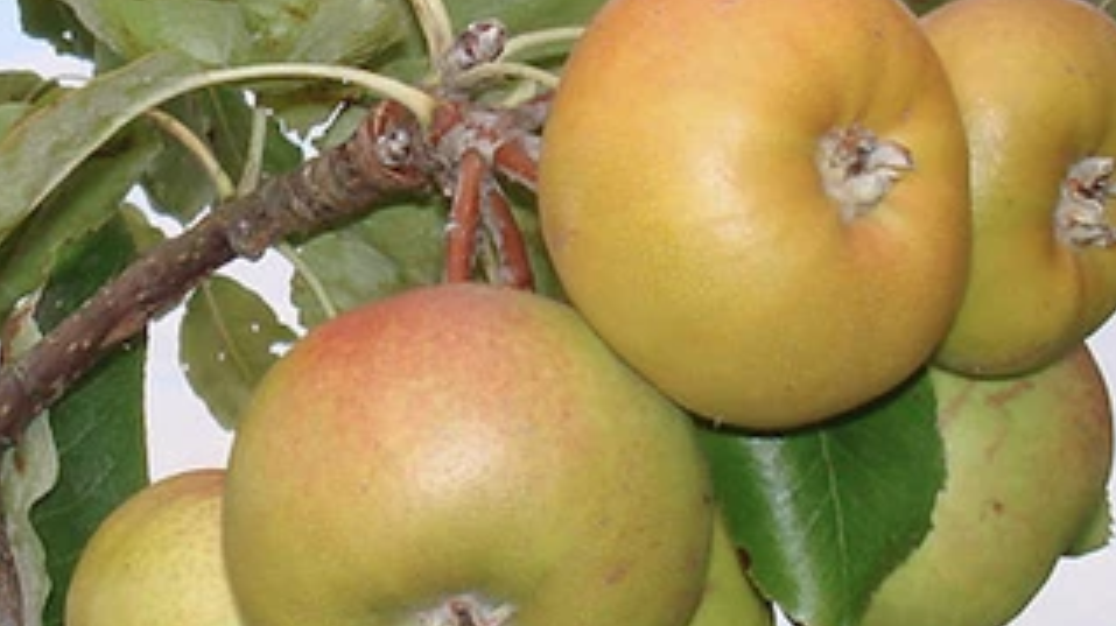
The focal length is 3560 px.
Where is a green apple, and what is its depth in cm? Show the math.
Location: (463, 522)
Endpoints: (225, 480), (708, 568)
Apparent span = sqrt((708 - 225)**2 + (568 - 480)**2) = 491 px
Physical span ~ 5.6 cm
Depth = focal length * physical span / apparent span = 3560 * 5.6 / 491 = 40.6 cm
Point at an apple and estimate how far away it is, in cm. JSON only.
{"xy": [760, 183], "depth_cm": 39.1}
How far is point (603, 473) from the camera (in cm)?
40.4
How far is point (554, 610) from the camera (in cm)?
40.8
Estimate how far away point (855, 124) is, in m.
0.40
